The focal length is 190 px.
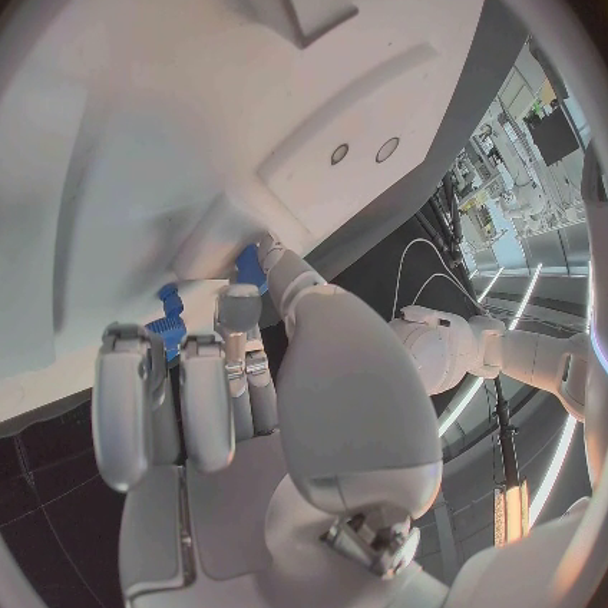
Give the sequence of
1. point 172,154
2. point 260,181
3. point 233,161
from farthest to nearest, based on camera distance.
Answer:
point 260,181 > point 233,161 > point 172,154

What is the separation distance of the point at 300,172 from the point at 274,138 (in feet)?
0.08

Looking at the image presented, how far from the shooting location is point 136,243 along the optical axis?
0.07m

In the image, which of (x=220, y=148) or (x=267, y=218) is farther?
(x=267, y=218)

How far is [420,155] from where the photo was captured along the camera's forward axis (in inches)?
6.78

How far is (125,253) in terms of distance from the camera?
0.06 meters

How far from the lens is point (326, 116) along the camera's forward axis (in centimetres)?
7.2

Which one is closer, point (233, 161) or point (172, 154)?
point (172, 154)

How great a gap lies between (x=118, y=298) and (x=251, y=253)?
0.288 ft

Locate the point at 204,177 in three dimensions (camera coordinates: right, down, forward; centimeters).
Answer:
(-4.1, -4.3, 6.8)

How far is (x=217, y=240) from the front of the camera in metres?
0.10

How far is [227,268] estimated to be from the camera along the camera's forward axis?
0.13 meters

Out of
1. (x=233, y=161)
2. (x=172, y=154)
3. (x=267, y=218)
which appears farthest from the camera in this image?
(x=267, y=218)

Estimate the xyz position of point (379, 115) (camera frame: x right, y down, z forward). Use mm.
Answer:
(43, -83, 84)

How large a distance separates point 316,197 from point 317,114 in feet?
0.18

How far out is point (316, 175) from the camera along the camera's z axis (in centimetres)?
10.5

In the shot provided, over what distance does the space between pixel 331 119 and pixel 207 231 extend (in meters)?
0.07

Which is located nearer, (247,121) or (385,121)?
(247,121)

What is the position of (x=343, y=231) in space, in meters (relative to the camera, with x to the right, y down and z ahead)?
(0.055, -0.081, 0.260)

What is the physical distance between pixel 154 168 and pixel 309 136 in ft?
0.22

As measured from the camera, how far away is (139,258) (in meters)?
0.07

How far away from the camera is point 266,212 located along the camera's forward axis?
11.7 centimetres
